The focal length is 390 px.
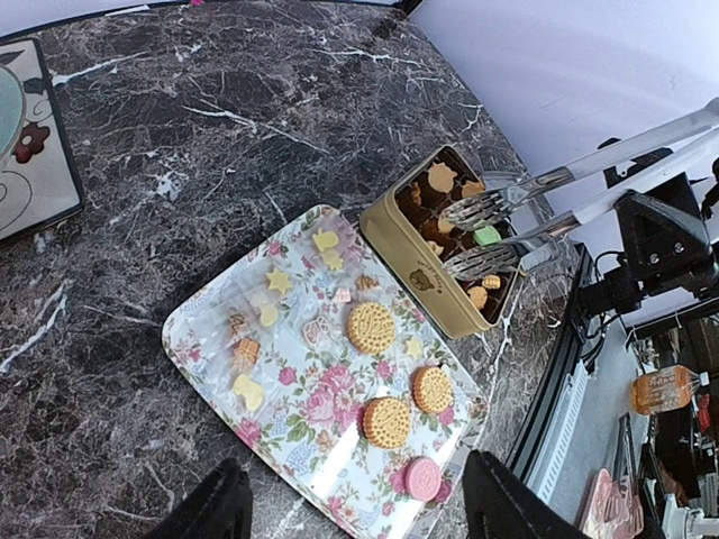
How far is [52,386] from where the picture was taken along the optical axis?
0.642ft

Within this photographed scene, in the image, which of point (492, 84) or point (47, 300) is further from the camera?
point (492, 84)

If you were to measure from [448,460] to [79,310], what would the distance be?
1.195 ft

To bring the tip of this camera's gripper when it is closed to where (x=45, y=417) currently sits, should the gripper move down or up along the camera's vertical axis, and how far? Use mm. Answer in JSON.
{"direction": "down", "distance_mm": 42}

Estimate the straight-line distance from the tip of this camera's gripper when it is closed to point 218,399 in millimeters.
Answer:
195

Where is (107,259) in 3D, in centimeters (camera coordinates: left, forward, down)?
(18.0, 24.8, -0.8)

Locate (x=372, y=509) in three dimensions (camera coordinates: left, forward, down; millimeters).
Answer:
(-19, 291, 207)

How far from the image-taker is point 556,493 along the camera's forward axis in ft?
1.462

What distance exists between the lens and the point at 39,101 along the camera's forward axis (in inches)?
8.99

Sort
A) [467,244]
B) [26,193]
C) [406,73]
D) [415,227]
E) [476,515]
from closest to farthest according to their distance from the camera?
[476,515]
[26,193]
[415,227]
[467,244]
[406,73]

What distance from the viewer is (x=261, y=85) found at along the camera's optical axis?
0.401 meters

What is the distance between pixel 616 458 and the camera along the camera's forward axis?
579 mm

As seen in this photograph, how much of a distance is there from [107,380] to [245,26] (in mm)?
444

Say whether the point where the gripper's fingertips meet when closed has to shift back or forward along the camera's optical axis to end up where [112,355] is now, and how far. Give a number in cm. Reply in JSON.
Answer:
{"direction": "forward", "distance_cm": 13.6}

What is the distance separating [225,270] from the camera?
0.303 m

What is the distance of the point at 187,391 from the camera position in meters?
0.252

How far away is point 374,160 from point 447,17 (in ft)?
1.955

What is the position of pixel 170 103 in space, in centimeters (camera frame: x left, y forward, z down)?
(17.5, 32.3, -16.2)

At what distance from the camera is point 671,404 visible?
0.648 metres

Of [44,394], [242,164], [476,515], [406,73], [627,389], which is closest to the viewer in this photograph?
[476,515]

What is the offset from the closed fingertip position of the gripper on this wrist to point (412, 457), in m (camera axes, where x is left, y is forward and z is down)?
(-0.057, 0.242, 0.123)

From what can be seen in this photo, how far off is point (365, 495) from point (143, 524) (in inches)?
7.22

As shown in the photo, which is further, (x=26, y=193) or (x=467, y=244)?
(x=467, y=244)

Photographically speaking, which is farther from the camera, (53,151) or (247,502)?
(53,151)

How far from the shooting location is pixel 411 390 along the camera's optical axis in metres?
0.363

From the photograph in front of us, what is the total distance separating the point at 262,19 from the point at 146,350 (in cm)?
45.5

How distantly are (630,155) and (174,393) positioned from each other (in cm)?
35.3
